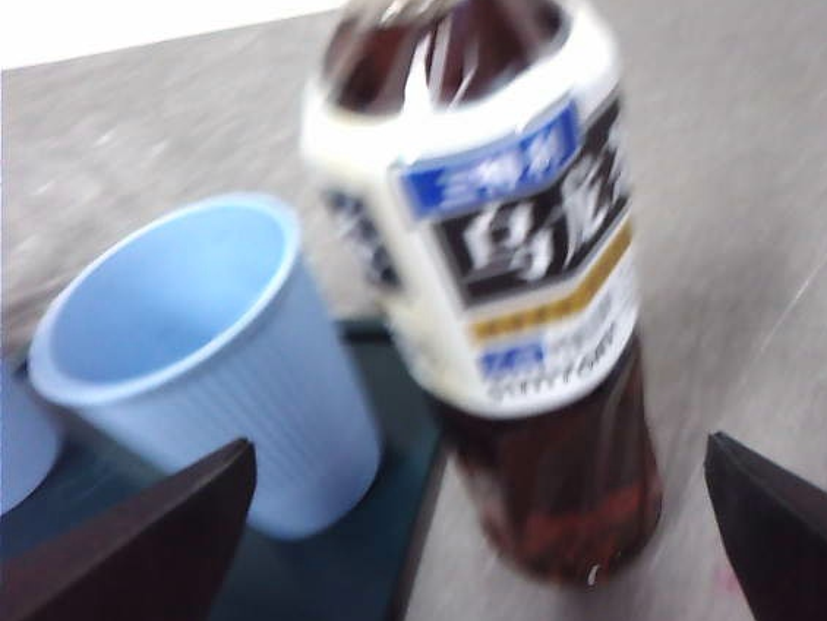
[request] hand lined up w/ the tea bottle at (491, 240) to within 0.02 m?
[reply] no
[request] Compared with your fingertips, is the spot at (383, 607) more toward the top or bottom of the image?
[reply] bottom
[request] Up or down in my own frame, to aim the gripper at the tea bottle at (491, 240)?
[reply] up
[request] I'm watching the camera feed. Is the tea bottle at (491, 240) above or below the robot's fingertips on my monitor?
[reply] above
